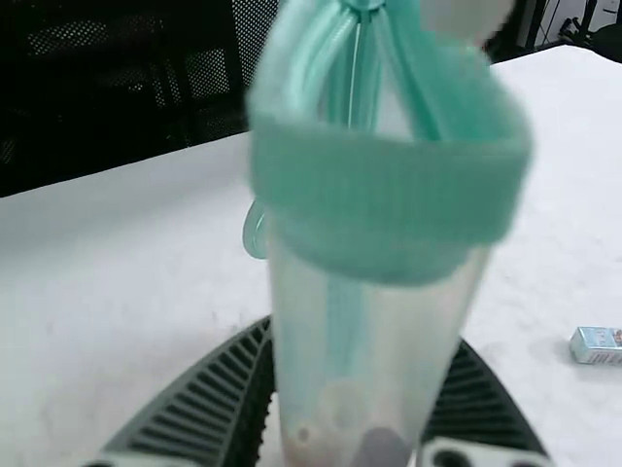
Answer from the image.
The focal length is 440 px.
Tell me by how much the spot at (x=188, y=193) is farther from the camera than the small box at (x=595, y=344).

Around 14.7 centimeters.

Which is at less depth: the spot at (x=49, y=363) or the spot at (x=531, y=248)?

The spot at (x=49, y=363).

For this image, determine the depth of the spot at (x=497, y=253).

Around 32.4 centimeters.

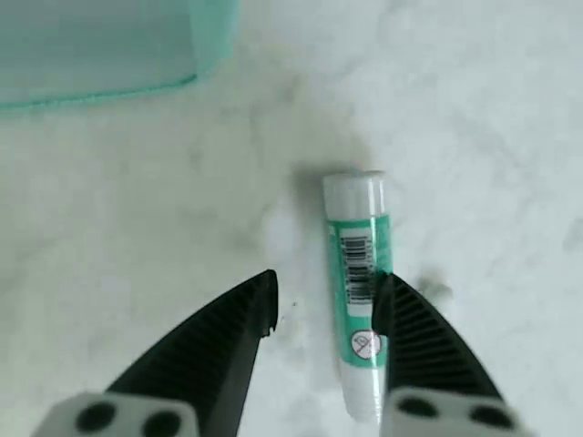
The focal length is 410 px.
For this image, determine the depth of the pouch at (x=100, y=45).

Around 13.2 centimeters.

